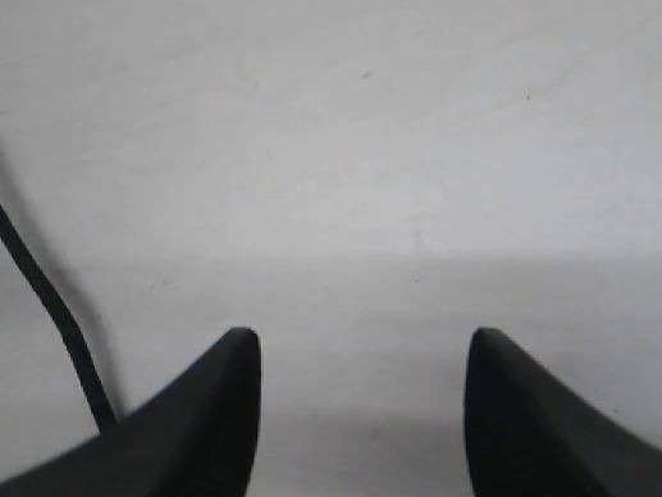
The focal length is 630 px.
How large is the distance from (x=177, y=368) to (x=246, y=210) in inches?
2.67

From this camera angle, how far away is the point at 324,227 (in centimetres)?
23.8

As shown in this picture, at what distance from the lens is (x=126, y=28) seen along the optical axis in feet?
0.854

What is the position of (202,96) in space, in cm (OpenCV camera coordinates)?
(-5.1, -6.0, 25.1)

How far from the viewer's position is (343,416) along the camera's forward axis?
0.235m

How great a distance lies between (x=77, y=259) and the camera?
265 mm

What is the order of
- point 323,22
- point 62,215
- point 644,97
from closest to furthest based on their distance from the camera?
point 644,97 < point 323,22 < point 62,215

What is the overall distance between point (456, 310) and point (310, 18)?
0.123m

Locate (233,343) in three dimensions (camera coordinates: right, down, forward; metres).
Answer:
(-0.016, 0.016, 0.108)

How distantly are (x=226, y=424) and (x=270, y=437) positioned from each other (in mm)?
154

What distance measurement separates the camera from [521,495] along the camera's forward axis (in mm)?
89

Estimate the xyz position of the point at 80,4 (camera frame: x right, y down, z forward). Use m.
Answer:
(-0.105, -0.102, 0.266)

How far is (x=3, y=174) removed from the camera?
10.79 inches

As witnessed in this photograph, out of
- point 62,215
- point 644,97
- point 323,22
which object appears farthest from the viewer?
point 62,215

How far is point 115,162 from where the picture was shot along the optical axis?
261mm

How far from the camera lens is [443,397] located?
0.226 meters

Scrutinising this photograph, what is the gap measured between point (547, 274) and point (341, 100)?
9.8 centimetres

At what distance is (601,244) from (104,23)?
213mm

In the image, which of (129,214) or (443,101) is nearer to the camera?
(443,101)

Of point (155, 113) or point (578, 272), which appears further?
point (155, 113)

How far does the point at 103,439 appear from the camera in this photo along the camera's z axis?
0.256ft

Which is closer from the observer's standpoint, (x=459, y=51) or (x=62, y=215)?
(x=459, y=51)

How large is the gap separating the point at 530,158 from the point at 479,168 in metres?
0.018
